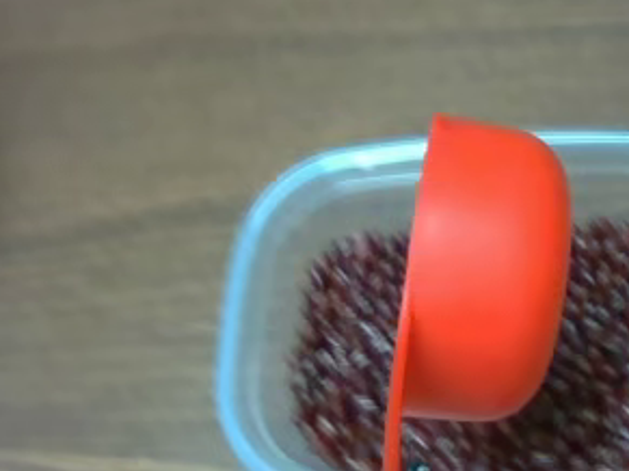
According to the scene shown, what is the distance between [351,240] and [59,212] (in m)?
0.17

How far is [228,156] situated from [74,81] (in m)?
0.11

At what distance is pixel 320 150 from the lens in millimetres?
329

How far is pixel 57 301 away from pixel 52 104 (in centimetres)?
11.5

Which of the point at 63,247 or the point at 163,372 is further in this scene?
the point at 63,247

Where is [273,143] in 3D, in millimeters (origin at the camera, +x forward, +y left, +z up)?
(339, 18, 42)

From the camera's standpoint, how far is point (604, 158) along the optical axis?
0.682 feet

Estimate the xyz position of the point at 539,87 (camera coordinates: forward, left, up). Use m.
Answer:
(0.309, -0.101, 0.066)

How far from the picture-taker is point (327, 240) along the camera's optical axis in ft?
0.84

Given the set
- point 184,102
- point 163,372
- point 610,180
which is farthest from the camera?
point 184,102

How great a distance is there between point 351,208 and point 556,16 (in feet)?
0.52

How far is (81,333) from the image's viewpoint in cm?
32.5

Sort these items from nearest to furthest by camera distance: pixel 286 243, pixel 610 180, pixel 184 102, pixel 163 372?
pixel 610 180 → pixel 286 243 → pixel 163 372 → pixel 184 102

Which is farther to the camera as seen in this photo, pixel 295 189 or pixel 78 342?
pixel 78 342

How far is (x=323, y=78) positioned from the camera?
0.35m

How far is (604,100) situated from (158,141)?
0.692 feet

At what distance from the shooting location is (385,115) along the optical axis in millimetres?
327

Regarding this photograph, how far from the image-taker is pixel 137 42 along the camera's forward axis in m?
0.40

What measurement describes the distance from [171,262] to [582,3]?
0.22 m

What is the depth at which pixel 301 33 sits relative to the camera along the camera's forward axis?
36.5 cm

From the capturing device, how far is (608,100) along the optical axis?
295 millimetres

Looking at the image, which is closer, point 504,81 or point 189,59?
point 504,81

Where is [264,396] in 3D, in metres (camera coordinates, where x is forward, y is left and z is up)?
(0.218, 0.015, -0.050)
